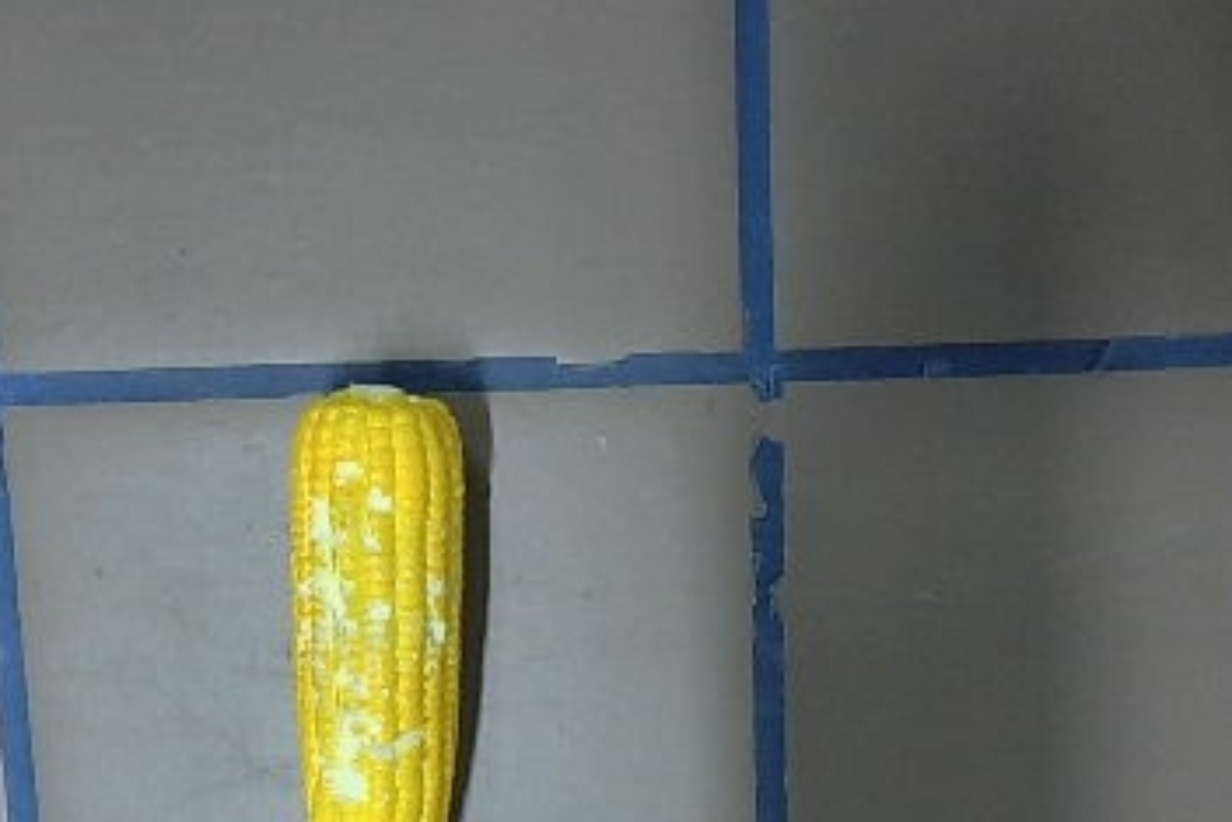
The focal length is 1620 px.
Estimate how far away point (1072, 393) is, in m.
0.49
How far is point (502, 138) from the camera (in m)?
0.48
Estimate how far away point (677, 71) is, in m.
0.47
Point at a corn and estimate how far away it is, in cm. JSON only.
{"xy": [376, 561], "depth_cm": 45.3}
